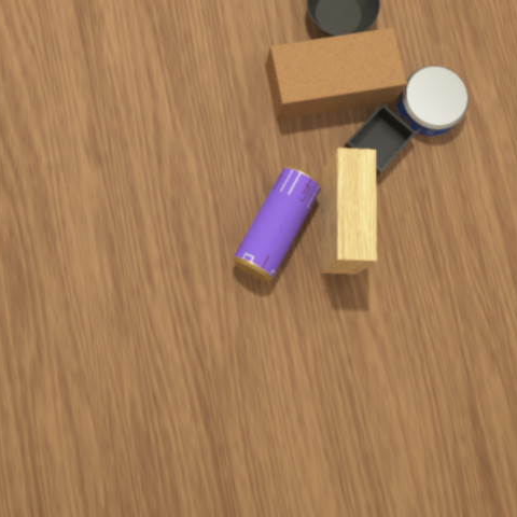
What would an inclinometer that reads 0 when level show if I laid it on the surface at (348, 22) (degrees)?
0
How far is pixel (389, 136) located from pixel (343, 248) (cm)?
21
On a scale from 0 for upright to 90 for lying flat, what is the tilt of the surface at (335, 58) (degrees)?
90
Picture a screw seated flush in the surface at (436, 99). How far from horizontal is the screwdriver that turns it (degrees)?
90
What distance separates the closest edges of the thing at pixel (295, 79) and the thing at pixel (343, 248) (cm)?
8
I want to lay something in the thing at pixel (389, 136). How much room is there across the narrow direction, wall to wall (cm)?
5
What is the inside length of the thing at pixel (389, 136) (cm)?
6
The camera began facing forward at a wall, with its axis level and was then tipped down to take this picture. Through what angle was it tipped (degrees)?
78
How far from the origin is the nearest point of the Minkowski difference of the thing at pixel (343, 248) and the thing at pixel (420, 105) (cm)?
9
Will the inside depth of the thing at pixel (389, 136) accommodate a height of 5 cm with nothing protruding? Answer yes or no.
no
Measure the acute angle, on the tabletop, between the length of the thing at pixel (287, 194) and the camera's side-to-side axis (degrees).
61
